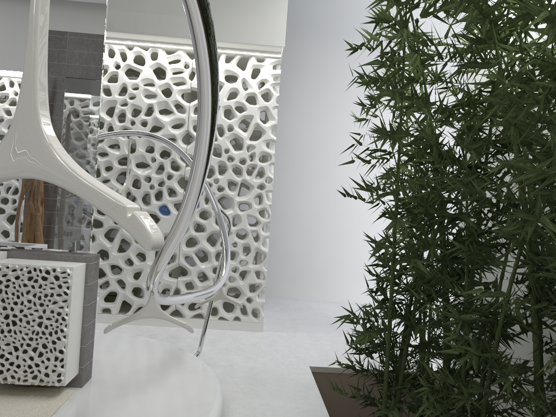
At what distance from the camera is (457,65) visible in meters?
2.31

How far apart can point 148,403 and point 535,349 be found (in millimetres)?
2173

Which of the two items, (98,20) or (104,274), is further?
(104,274)

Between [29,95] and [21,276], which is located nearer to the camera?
[29,95]

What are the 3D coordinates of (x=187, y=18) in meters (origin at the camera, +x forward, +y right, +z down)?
(1.11, -0.20, -0.43)

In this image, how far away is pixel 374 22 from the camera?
282 centimetres

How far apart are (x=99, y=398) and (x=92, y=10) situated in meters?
2.51

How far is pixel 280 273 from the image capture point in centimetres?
792

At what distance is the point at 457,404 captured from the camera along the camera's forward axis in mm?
2333

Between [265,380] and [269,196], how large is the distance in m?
2.35

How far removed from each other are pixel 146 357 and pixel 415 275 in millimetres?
2287

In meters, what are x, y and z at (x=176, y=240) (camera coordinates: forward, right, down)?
(2.00, -0.41, 0.13)

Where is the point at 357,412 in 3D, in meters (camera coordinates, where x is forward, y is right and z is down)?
(3.62, 0.58, 1.49)

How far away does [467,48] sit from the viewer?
2.24m

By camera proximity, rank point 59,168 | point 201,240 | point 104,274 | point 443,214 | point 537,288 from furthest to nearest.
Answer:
point 104,274
point 201,240
point 443,214
point 537,288
point 59,168

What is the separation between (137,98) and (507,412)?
4.66 m

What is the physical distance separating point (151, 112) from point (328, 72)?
9.71ft

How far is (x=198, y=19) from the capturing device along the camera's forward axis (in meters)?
1.10

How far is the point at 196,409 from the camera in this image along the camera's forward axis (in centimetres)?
298

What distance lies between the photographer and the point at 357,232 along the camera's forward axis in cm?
800

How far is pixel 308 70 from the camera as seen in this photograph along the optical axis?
7.96 m

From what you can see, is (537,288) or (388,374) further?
(388,374)

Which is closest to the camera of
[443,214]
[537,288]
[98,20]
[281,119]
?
[537,288]
